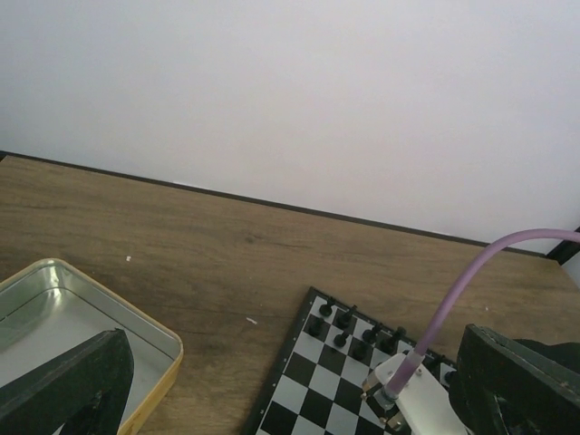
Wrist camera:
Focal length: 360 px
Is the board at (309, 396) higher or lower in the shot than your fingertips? In the shot, the board at (309, 396) appears lower than the fingertips.
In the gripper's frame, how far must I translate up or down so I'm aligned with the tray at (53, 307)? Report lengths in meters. In the gripper frame, the vertical correction needed to align with the tray at (53, 307) is 0.180 meters down.
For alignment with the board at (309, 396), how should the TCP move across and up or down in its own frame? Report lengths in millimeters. The gripper should go 17 millimeters right and 269 millimeters down.
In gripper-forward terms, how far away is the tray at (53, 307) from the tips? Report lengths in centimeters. That'd be 24.1 centimeters.
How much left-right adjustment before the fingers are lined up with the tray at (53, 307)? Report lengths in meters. My estimate is 0.268 meters left.
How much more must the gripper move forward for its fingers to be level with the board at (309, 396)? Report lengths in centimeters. About 20.1 centimeters along the axis.
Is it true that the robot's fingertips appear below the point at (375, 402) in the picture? No.
